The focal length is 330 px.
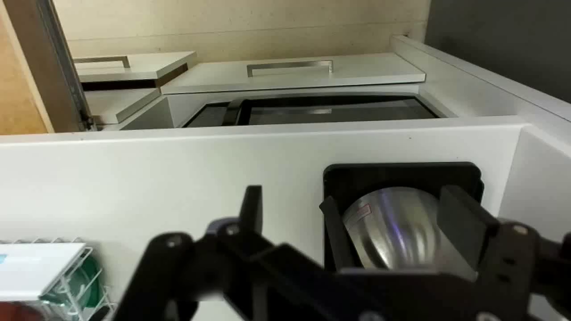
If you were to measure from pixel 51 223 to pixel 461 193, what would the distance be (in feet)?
2.03

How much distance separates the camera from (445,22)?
3.467 feet

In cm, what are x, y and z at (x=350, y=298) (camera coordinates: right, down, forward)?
(1.4, 3.1, 7.5)

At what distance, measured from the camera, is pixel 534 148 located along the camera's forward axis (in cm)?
40.1

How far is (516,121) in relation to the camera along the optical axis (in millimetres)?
430

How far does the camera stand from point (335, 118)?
701mm

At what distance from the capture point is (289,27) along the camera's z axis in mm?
1215

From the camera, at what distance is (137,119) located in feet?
2.35

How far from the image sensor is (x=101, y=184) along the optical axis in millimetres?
505

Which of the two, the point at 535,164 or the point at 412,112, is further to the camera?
the point at 412,112

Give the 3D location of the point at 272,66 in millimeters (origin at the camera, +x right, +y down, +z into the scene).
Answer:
(-45, -275, 937)

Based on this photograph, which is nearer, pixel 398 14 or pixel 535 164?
pixel 535 164

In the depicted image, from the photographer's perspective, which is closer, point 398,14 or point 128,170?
point 128,170

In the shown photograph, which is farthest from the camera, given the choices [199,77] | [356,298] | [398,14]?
[398,14]

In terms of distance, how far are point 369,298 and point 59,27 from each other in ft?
2.26

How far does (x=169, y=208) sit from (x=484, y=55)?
81.4 cm

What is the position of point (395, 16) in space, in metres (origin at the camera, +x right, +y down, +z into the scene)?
(0.391, -0.528, 1.188)

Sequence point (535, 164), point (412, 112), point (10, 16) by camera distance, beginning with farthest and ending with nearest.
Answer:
point (412, 112) → point (10, 16) → point (535, 164)

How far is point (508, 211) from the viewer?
17.98 inches

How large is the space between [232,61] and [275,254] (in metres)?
1.20

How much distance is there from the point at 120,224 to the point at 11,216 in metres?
0.18

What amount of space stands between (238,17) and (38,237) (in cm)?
96.0

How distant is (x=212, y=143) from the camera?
46.3 centimetres
